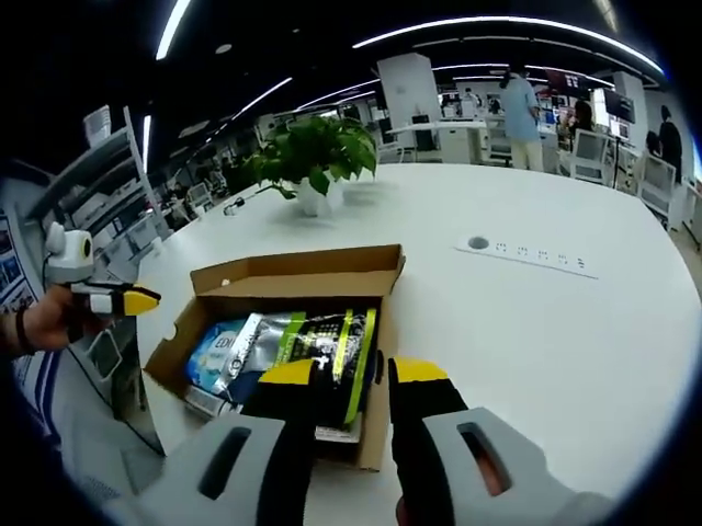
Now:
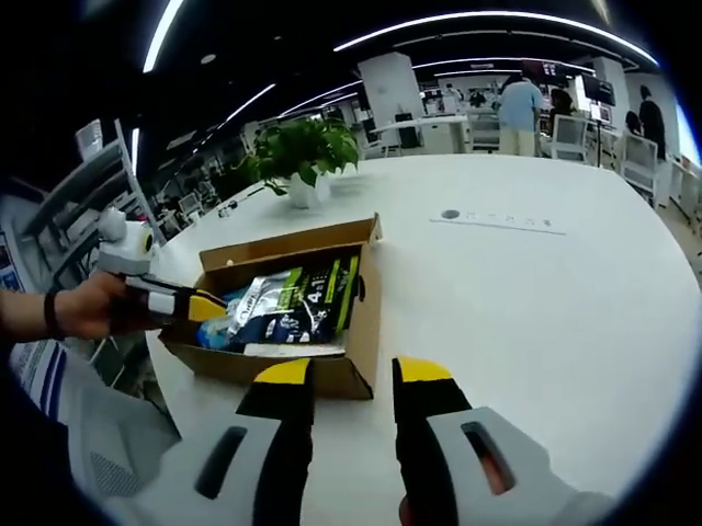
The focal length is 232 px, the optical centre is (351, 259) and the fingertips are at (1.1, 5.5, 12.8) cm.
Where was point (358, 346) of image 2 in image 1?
[372, 438]
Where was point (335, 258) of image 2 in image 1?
[347, 306]
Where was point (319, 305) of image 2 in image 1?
[327, 374]
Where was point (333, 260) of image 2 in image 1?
[345, 309]
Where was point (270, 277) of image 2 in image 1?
[269, 318]
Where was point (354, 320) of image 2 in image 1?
[370, 407]
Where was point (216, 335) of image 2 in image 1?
[207, 373]
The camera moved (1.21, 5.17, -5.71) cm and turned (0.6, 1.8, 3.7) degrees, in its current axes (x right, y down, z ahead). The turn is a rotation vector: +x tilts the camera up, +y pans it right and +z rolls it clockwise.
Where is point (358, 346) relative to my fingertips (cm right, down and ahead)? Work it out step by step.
In image 1: (372, 438)
Lens distortion: too large to triangulate
Estimated depth ≈ 17.7 cm
Right of the camera ≈ 0.5 cm
Down from the camera ≈ 7.1 cm
From the fingertips = (right, down, depth) - fingertips = (0.5, 7.1, 17.7) - (1.1, 5.5, 12.8) = (-0.6, 1.6, 4.9) cm
Between the fingers? no
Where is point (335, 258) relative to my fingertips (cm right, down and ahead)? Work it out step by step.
In image 1: (347, 306)
Lens distortion: small
Without the rotation = (347, 306) rotated by (-0.6, -1.8, -3.7) degrees = (343, 309)
Shift in y = 309 - 258 = 51 px
Pixels from centre = 309 - 259 = 50 px
Depth = (focal length × move down - pixels from centre × move ahead) / shift = (232 × 5.17 - 50 × (-5.71)) / 51 = (1199.44 - (-285.5)) / 51 = 1484.94 / 51 = 29.1 cm
Right of the camera = (x - centre x) × depth / focal length = (335 - 351) × 29.1 / 232 = -2.0 cm
Down from the camera = (y - centre y) × depth / focal length = (258 - 259) × 29.1 / 232 = -0.1 cm
From the fingertips = (right, down, depth) - fingertips = (-2.0, -0.1, 29.1) - (1.1, 5.5, 12.8) = (-3.1, -5.6, 16.3) cm
Between the fingers? no
